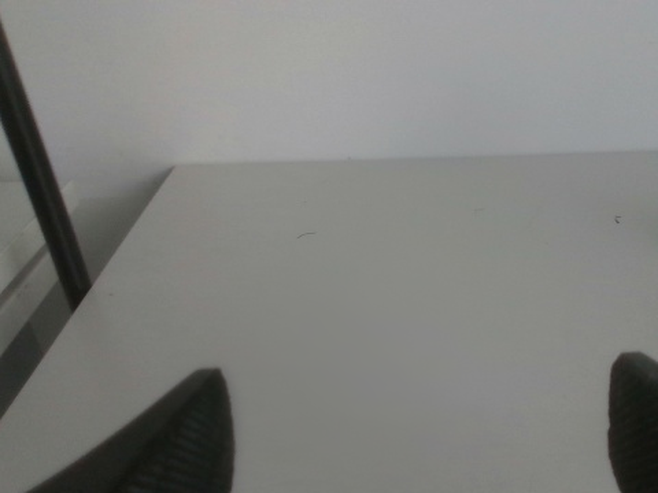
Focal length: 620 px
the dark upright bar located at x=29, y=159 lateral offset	Left 248 mm
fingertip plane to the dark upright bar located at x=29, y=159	299 mm
